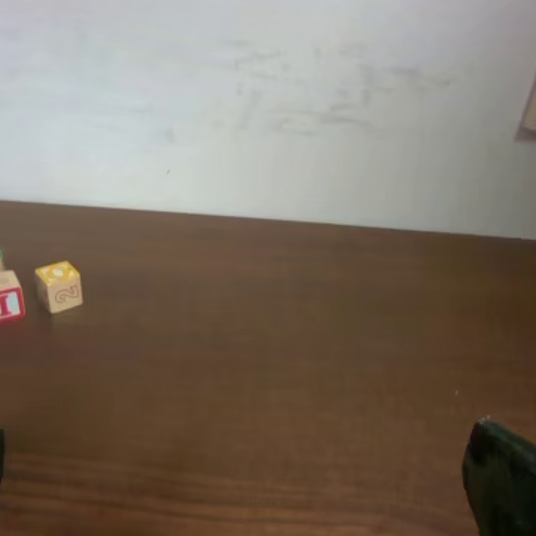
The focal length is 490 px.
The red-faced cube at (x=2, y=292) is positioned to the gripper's left.
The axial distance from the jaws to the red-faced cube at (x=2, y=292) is 10.8 inches.
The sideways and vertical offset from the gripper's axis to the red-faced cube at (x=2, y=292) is 7.4 inches to the left and 4.4 inches down.
